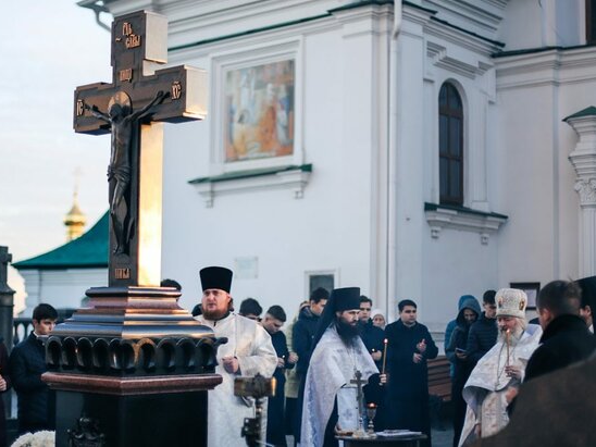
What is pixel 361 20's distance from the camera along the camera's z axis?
63.7 feet

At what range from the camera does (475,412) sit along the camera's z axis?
9.12 metres

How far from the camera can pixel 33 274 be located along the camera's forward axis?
2823 centimetres

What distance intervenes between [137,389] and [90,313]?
0.57 metres

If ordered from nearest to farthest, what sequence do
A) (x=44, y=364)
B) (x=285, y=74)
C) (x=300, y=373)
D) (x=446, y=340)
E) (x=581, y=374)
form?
(x=581, y=374) < (x=44, y=364) < (x=300, y=373) < (x=446, y=340) < (x=285, y=74)

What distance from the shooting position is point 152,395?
5630 millimetres

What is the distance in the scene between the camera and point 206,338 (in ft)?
19.4

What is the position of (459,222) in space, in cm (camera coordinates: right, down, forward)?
(288, -2, 2083)

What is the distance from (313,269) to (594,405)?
16.7 meters

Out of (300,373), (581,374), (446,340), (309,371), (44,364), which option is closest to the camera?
(581,374)

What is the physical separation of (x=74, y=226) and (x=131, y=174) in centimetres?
3800

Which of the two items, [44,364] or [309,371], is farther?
[309,371]

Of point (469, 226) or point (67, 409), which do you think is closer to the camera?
point (67, 409)

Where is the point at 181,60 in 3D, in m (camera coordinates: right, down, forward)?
(-2.23, -3.12, 22.16)

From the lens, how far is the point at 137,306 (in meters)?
5.78

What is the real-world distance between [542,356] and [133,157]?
7.69ft

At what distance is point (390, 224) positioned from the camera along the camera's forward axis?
19038 mm

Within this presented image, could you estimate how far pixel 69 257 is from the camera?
91.2 ft

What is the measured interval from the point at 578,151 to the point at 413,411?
27.4 ft

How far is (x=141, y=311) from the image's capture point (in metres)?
5.77

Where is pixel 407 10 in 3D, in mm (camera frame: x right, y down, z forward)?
(1823, -3558, 19485)

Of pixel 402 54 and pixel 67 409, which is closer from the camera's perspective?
pixel 67 409

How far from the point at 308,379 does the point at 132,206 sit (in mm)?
6138
